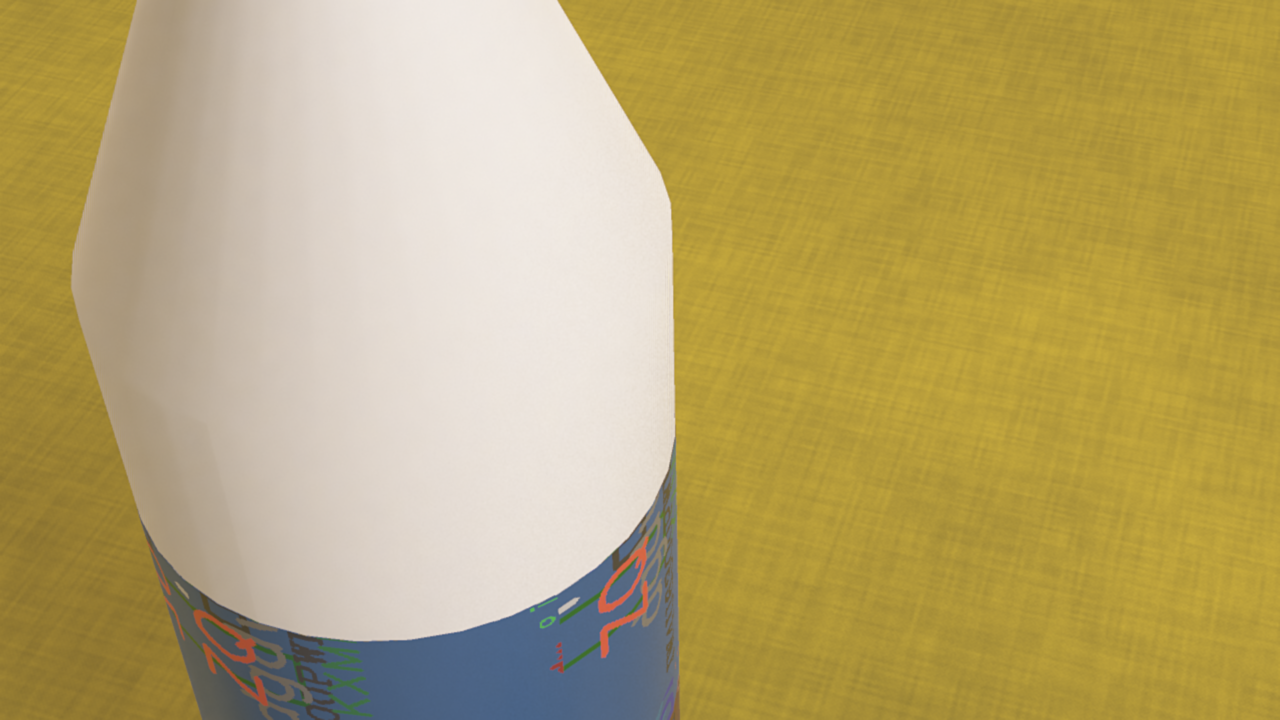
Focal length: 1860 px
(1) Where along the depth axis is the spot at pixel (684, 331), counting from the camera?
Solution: 49.8 centimetres.
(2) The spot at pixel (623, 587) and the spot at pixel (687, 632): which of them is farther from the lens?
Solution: The spot at pixel (687, 632).
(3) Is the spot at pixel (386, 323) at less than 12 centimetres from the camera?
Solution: No.
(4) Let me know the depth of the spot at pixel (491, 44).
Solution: 20.3 centimetres.
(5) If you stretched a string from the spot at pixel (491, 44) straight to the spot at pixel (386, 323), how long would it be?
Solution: 3.3 centimetres.
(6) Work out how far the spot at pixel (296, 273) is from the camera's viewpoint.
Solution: 20.3 centimetres.
